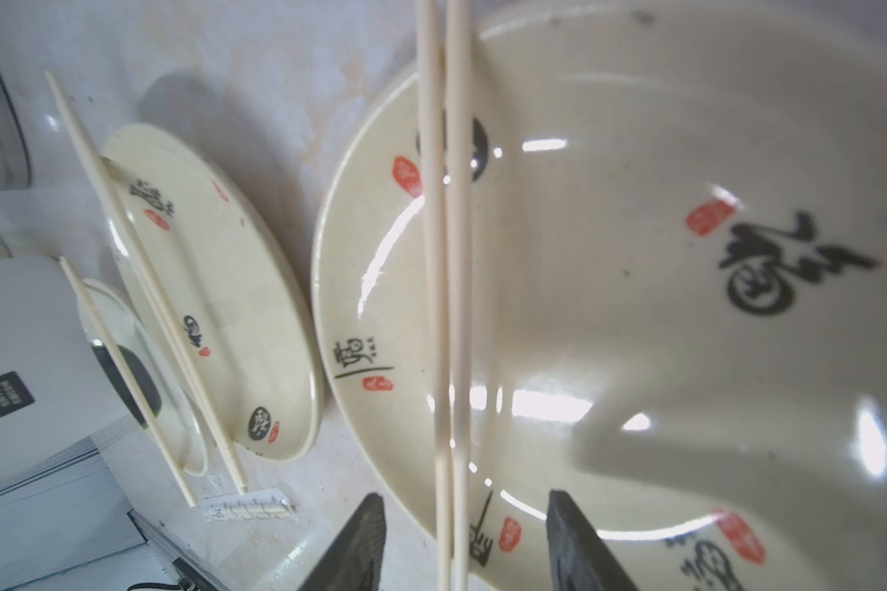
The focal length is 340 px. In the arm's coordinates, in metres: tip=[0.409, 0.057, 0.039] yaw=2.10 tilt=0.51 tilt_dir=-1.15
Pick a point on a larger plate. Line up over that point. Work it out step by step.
Larger plate: at (720, 165)
Where the gripper would land: (505, 443)
Gap right in the image ≈ 0.039 m
Gap up in the image ≈ 0.081 m
Image right, in the arm's axes = (cos(yaw), sin(yaw)) = (cos(2.10), sin(2.10)) = (-0.505, 0.863)
Image up, in the arm's axes = (-sin(yaw), cos(yaw)) = (-0.863, -0.505)
Move = gap right · image right + gap up · image up = 0.039 · (-0.505, 0.863) + 0.081 · (-0.863, -0.505) = (-0.090, -0.007) m
New position = tip + move = (0.409, 0.057) + (-0.090, -0.007) = (0.319, 0.050) m
Length of the move = √((-0.090)² + (-0.007)²) = 0.090 m
Lined up to begin with (within 0.02 m)? 0.090 ≥ 0.02, so no
